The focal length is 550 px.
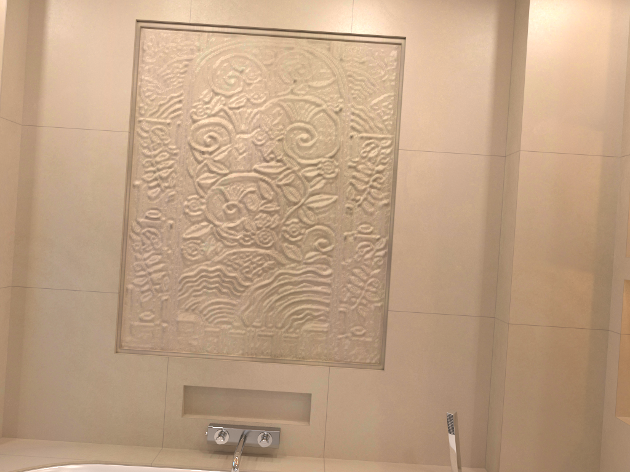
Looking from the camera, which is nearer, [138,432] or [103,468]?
[103,468]

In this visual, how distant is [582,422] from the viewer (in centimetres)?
201

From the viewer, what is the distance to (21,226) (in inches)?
84.9

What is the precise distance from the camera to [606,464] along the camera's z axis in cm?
197

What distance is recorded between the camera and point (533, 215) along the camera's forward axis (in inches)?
79.1

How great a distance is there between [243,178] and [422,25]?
3.07 ft

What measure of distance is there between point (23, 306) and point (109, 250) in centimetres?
41

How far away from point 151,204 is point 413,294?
1104mm

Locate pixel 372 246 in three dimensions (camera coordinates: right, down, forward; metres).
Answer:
(0.23, 0.04, 2.18)

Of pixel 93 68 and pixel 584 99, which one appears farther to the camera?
pixel 93 68

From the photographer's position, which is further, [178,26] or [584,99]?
[178,26]

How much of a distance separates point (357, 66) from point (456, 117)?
0.44m

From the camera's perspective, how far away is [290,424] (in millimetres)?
2162

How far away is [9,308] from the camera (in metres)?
2.15

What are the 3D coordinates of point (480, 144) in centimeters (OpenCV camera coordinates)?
(65, -36, 216)

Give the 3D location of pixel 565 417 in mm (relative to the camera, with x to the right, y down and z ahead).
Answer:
(922, 670, 2011)

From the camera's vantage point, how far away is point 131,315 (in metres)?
2.19

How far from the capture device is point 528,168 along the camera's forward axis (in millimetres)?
2008

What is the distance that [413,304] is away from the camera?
2.16 meters

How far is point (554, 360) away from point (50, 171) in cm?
206

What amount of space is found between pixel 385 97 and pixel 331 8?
406 millimetres
